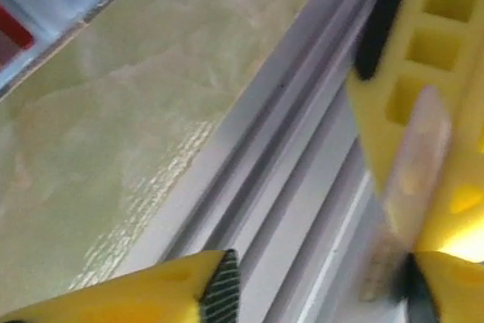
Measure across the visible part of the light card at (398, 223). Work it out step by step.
Real size ≈ 3.8 cm
Edges: (373, 300), (441, 98)
Size in the image = √((441 − 373)² + (300 − 98)²) = 213 px
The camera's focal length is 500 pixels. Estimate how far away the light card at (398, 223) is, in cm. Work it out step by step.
Depth = focal length × real size / size in the image = 500 × 3.8 / 213 = 8.9 cm
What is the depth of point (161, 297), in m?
0.070
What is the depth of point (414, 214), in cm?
8.8
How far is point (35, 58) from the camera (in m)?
0.201
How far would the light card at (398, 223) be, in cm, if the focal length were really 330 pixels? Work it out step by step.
Depth = focal length × real size / size in the image = 330 × 3.8 / 213 = 5.9 cm
